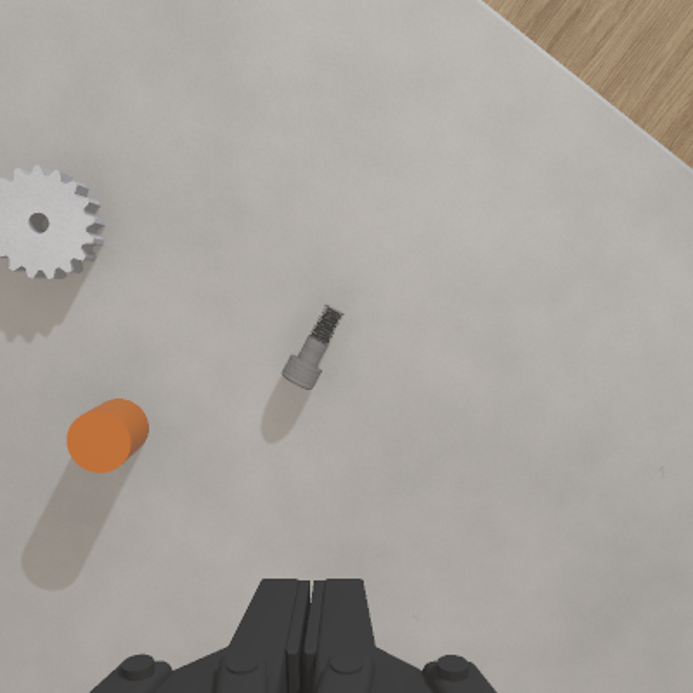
**Question:** How long is a straight line from the fingertips to the bolt located at column 312, row 350? Roughly is fine. Tell me briefly.
**Answer:** Straight-line range from the fingertips to the bolt located at column 312, row 350: 13 cm.

**Question:** How long is a straight line from the fingertips to the cap located at column 108, row 435? Roughly is fine. Tell me briefly.
**Answer:** Straight-line range from the fingertips to the cap located at column 108, row 435: 13 cm.

**Question:** How long is a straight line from the fingertips to the spot at pixel column 250, row 345? Roughly is fine. Tell me briefly.
**Answer:** Straight-line range from the fingertips to the spot at pixel column 250, row 345: 14 cm.

**Question:** How long is a straight line from the fingertips to the gear located at column 28, row 217? Roughly is fine. Tell me briefly.
**Answer:** Straight-line range from the fingertips to the gear located at column 28, row 217: 17 cm.

**Question:** How long is a straight line from the fingertips to the spot at pixel column 302, row 551? Roughly is fine. Tell me briefly.
**Answer:** Straight-line range from the fingertips to the spot at pixel column 302, row 551: 14 cm.

